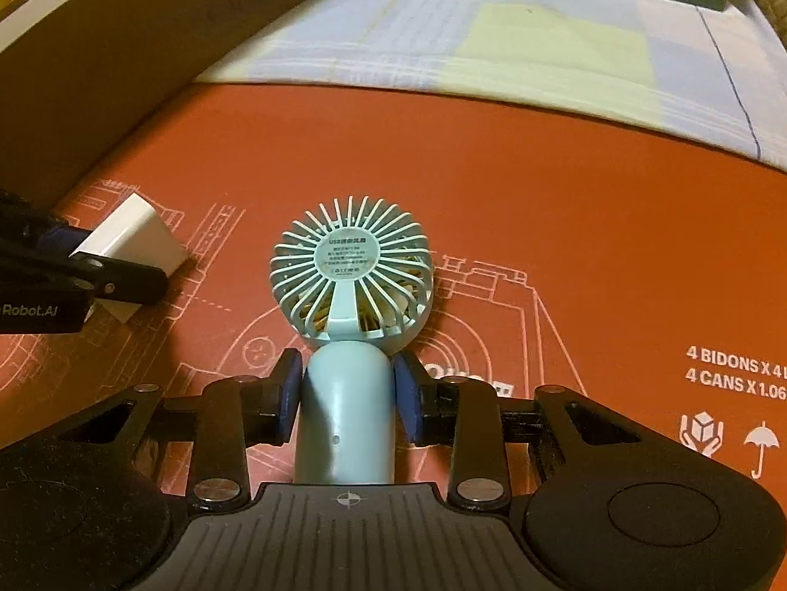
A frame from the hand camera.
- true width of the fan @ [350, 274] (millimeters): 56
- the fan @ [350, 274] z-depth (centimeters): 15
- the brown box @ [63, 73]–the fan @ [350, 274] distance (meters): 0.26
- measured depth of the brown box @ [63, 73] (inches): 10
